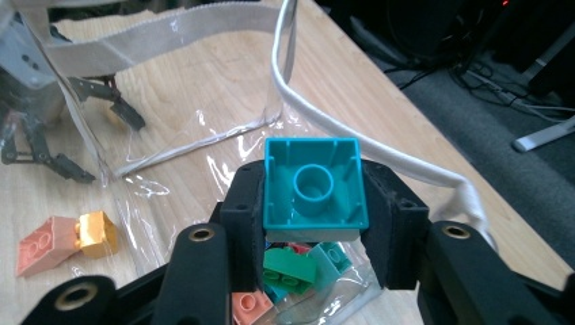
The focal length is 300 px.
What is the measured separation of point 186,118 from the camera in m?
0.378

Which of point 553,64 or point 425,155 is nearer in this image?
point 425,155

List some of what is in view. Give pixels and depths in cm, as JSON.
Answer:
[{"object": "teal block", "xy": [313, 190], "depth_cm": 11.1}]

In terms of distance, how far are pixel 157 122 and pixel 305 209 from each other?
0.327m

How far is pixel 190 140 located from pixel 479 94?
1756 mm

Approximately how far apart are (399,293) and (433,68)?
5.475 ft

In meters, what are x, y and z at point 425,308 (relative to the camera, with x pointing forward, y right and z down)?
(0.069, 0.033, 0.034)

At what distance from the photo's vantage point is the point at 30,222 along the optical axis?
27.8cm

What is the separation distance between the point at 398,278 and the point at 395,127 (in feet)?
1.250

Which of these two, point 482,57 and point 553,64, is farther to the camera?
point 482,57

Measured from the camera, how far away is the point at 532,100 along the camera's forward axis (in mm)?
1639

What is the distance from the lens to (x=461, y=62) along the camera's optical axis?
1.608m

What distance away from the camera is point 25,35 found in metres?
0.229

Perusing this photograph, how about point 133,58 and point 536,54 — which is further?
point 536,54

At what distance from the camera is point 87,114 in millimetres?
362

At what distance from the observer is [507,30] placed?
5.632 feet

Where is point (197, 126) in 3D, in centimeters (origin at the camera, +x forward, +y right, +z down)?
(37.3, -11.3, -4.7)

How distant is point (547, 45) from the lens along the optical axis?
1.652 meters
